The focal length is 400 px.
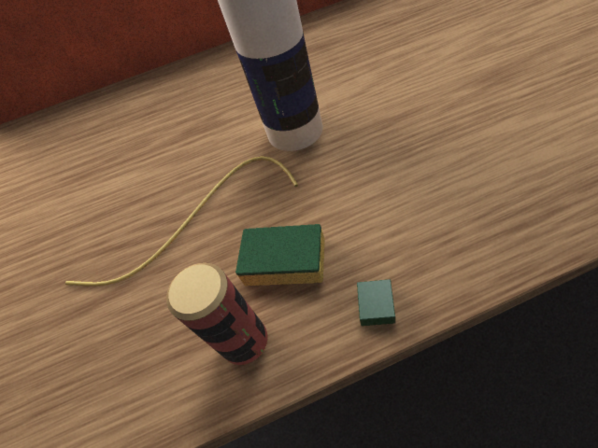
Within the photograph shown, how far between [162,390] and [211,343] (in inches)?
4.42

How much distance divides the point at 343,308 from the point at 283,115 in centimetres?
27.6

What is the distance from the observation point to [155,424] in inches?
16.51

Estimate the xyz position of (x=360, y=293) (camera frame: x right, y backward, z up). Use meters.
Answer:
(0.067, -0.432, -0.075)

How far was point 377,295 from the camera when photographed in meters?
0.426

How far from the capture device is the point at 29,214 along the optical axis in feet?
2.119

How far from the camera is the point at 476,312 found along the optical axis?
1.348 ft

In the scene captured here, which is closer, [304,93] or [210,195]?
[304,93]

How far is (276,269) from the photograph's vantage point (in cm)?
45.6

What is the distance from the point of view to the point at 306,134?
59.0cm

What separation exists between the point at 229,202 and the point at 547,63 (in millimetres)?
537

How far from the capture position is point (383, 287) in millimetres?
430

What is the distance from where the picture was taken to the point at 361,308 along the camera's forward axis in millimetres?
422

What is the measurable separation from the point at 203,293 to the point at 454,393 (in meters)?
0.950

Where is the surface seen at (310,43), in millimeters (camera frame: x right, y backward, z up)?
(23, -770, 346)

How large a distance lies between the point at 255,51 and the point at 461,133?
0.994 ft

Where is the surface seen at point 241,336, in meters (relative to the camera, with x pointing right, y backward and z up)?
(-0.054, -0.384, -0.106)

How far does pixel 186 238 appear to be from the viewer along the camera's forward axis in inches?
21.77

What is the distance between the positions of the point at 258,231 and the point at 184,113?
0.338m
